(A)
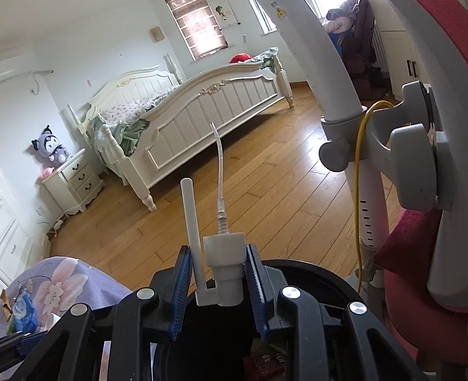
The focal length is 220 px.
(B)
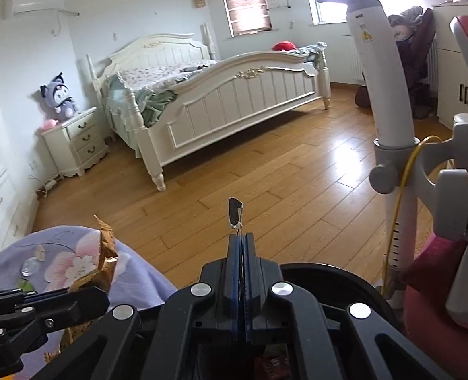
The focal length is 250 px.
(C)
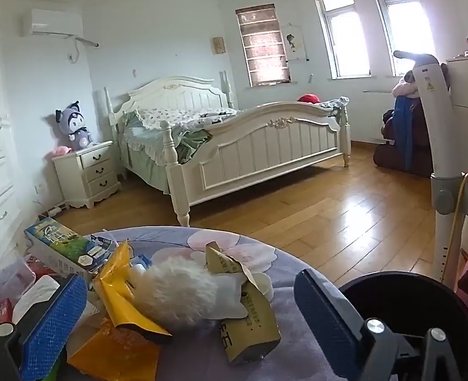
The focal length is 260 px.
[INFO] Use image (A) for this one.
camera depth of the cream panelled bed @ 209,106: 1.74 m
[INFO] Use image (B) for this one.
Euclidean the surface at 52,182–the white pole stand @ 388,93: 2.92 m
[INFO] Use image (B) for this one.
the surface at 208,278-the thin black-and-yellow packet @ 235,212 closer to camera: the surface at 208,278
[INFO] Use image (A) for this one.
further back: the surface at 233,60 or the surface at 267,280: the surface at 233,60
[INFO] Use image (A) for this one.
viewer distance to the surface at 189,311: 0.29 m
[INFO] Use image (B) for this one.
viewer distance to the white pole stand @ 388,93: 0.32 m
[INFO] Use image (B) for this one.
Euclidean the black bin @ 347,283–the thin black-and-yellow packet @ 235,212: 0.27 m
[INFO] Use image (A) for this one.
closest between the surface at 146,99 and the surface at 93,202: the surface at 93,202
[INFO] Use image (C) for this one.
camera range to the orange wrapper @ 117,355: 0.16 m
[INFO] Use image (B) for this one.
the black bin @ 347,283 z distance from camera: 0.32 m
